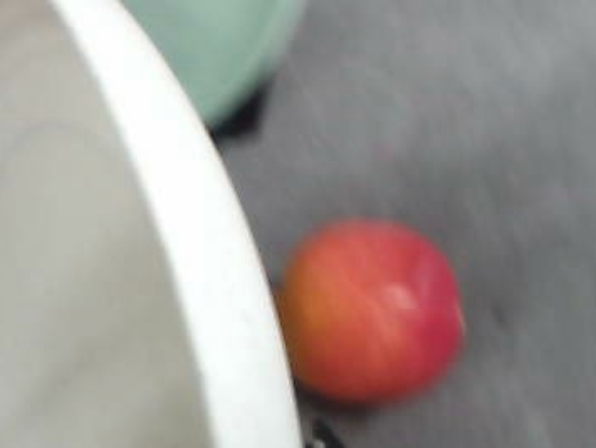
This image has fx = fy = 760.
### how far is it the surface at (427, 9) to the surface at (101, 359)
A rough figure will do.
Roughly 52 cm.

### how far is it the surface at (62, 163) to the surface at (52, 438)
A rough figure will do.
Roughly 8 cm.

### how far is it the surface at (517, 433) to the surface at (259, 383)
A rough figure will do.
Roughly 30 cm.

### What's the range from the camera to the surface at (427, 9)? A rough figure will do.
That's 63 cm.

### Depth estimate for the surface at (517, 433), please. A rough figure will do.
Around 36 cm.

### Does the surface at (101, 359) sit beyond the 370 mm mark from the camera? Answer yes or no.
No

